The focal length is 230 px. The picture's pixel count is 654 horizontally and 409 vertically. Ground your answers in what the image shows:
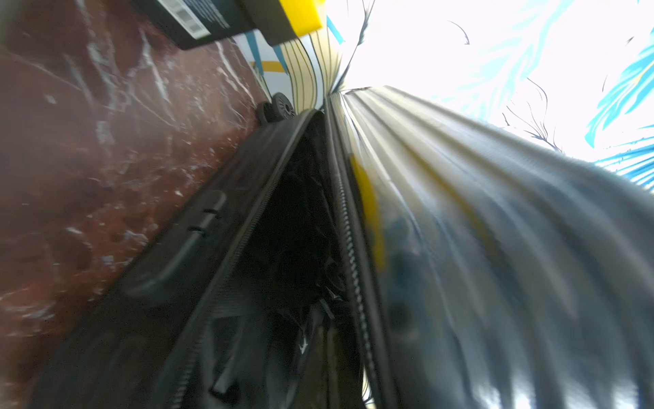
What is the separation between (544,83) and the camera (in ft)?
1.361

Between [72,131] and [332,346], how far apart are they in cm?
21.2

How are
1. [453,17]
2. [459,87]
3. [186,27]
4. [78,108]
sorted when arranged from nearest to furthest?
[78,108] < [186,27] < [453,17] < [459,87]

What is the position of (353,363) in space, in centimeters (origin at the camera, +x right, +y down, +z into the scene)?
(0.8, 4.6, 7.1)

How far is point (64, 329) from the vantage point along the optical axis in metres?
0.144

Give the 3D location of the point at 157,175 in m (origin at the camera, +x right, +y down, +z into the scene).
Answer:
(-0.154, -0.024, 0.209)

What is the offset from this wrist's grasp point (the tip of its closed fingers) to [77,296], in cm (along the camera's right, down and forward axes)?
(-16.6, 0.7, 5.6)

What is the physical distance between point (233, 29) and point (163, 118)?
0.102 metres

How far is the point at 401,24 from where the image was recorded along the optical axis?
1.141ft

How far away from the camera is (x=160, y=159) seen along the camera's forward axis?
21.3cm

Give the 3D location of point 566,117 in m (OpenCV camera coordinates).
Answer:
(0.498, -0.168, 0.473)

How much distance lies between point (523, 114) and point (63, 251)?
69.3 centimetres

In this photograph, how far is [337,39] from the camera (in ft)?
1.205

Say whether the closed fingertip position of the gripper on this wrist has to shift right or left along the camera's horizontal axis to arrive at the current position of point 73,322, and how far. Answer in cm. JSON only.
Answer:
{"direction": "left", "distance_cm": 16.5}

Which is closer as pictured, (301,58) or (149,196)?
(149,196)

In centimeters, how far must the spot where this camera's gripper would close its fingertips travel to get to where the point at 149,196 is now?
19.6

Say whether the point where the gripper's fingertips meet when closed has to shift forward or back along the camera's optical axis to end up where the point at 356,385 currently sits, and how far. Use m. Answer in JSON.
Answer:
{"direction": "back", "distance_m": 0.032}

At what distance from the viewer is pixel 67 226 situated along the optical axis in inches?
5.89

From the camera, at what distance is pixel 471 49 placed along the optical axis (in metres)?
0.375

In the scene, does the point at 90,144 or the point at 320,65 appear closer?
the point at 90,144

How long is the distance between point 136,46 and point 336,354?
0.273m

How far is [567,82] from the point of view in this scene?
0.411 m

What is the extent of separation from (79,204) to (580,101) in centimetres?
74.1

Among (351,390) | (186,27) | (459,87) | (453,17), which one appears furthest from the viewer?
(459,87)

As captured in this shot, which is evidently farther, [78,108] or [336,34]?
[336,34]

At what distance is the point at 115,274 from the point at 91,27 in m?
0.174

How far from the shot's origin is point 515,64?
39.1cm
